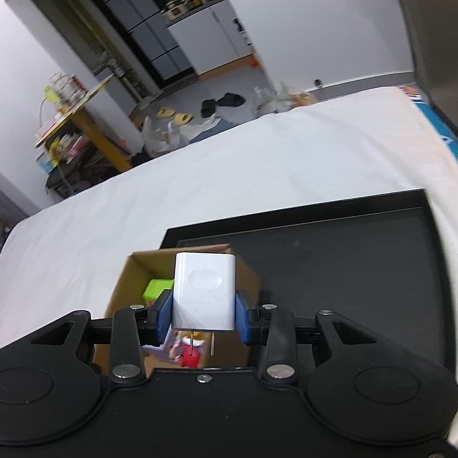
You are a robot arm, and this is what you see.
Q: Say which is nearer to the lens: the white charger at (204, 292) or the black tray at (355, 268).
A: Closer: the white charger
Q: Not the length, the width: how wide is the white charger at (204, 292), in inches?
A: 1.2 in or so.
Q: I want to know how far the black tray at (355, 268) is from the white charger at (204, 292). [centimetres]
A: I'd say 23.9 cm.
